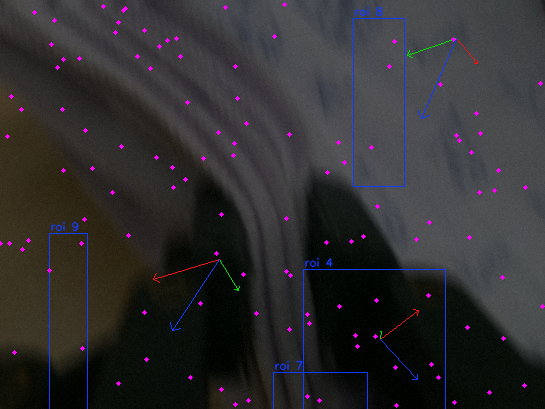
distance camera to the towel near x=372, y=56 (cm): 16.9
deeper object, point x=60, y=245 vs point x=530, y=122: point x=530, y=122
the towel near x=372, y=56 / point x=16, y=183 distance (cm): 13.2
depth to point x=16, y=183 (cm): 15.8
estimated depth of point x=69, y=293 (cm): 14.4
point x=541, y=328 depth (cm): 15.9
